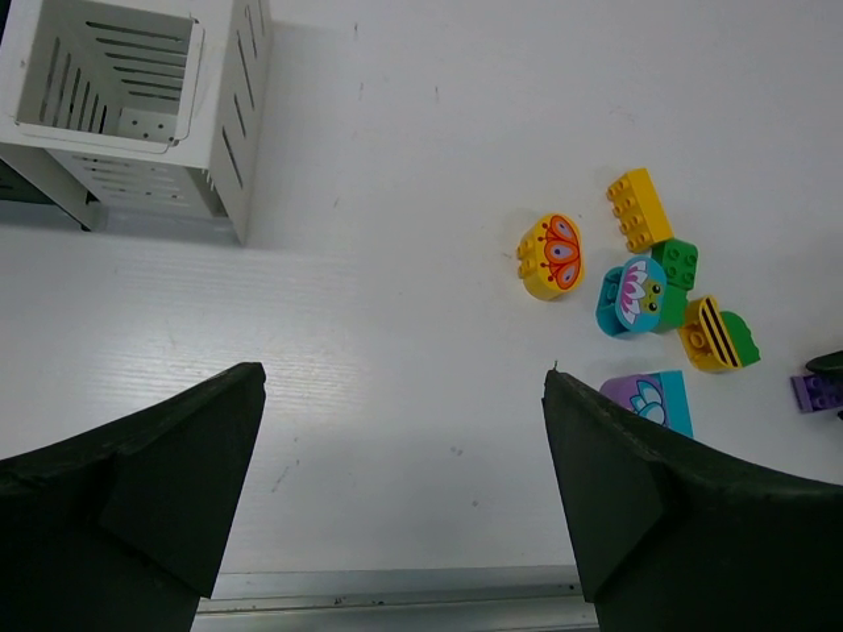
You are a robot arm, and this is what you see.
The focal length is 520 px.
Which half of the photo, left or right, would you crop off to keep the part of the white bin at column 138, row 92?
Right.
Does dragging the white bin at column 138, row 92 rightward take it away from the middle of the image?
No.
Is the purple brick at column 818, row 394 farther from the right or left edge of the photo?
Left.
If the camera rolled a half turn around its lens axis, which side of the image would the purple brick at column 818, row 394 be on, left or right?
Left.
